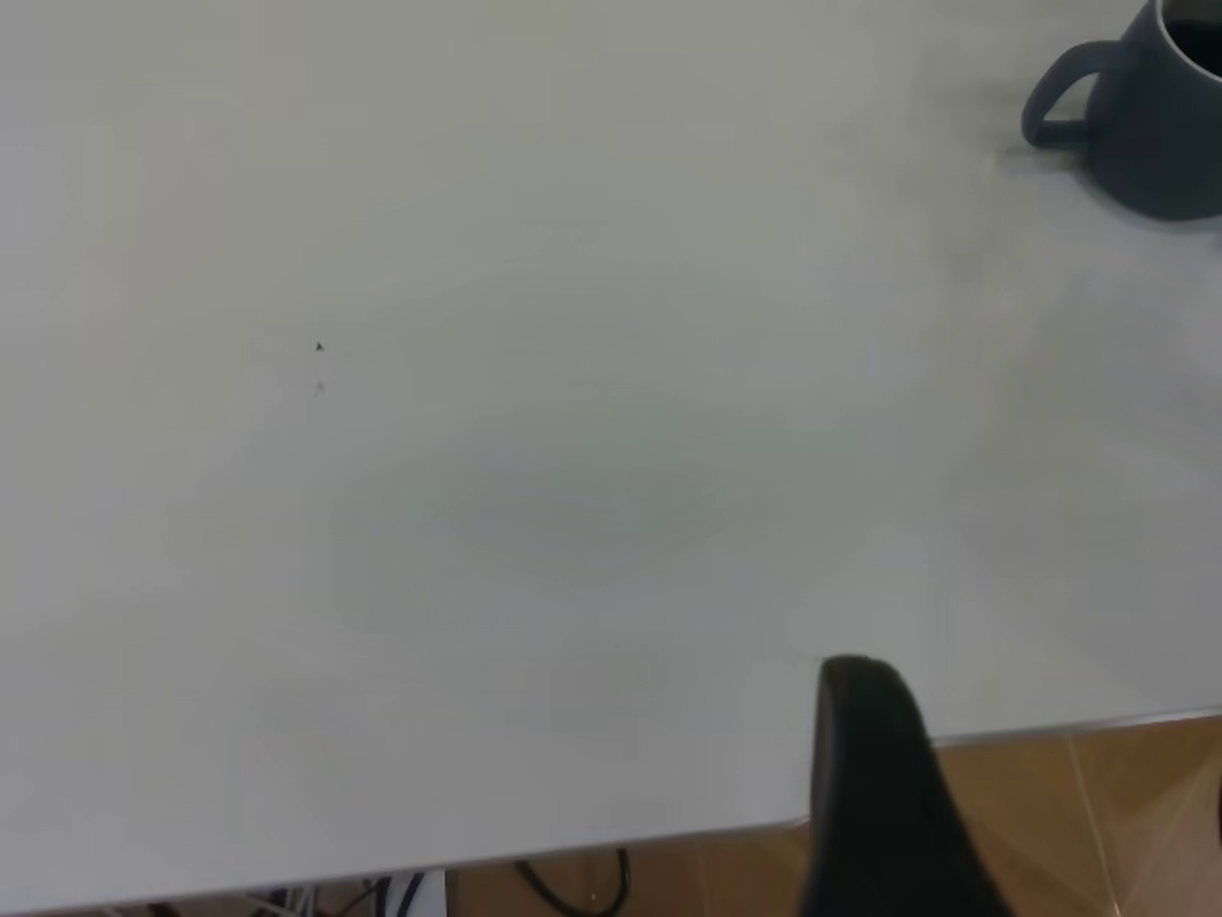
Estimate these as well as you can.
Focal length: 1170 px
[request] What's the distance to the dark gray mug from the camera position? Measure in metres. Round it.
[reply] 0.53 m
